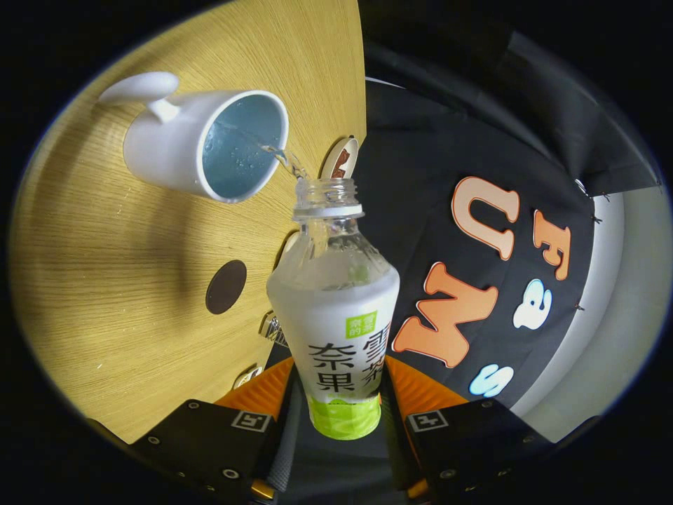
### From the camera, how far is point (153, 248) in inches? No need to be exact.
around 8 inches

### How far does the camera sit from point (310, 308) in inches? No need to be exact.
around 3 inches

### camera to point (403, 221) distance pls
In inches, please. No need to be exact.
around 29 inches

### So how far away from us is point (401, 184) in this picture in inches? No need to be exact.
around 29 inches

